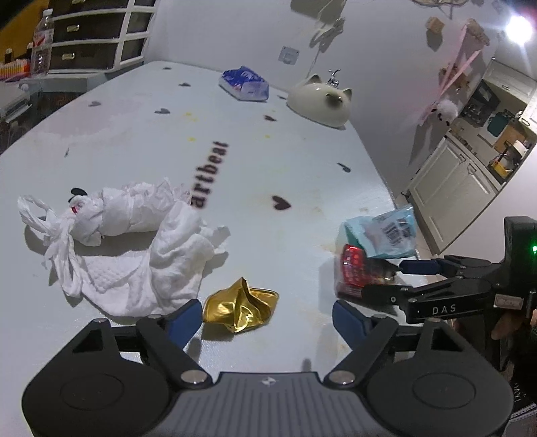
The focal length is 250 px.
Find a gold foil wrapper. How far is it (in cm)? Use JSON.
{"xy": [241, 307], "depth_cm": 20.1}
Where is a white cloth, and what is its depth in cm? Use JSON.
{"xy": [159, 278], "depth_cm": 16.7}
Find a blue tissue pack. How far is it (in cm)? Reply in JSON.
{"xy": [241, 82], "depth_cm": 50.2}
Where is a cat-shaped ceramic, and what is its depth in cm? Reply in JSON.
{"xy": [319, 102], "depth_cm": 55.6}
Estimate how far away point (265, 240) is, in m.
0.274
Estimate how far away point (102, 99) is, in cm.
36.1
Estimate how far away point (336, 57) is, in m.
0.610
